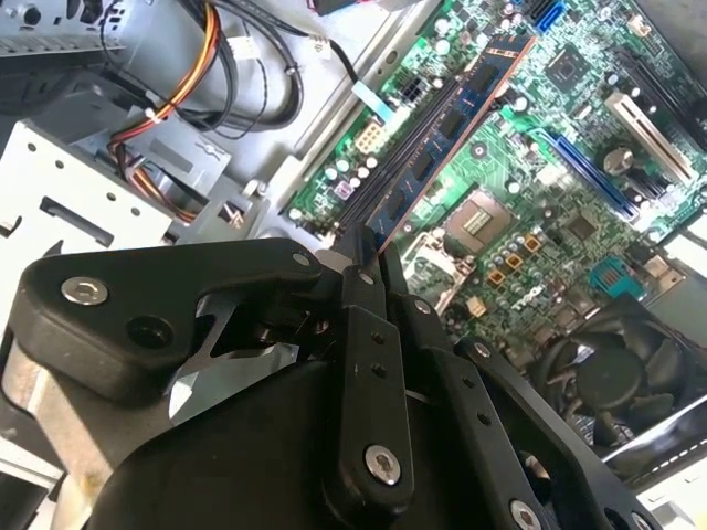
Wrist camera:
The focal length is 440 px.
> what is distance of the ram at pixel x=452, y=124 to the camera
Approximately 14.9 cm.
> Next, the distance between point x=383, y=192 and the ram at pixel x=452, y=124.
Approximately 16.3 cm.
> Point x=350, y=415 and point x=626, y=460: which one is nearer to the camera?
Point x=350, y=415.
> Say whether point x=77, y=426 sits closer to the lens than point x=625, y=320 does. (yes/no)
Yes.
> Which one is closer to the lens, point x=297, y=157 or point x=312, y=339, in this image?
Point x=312, y=339.
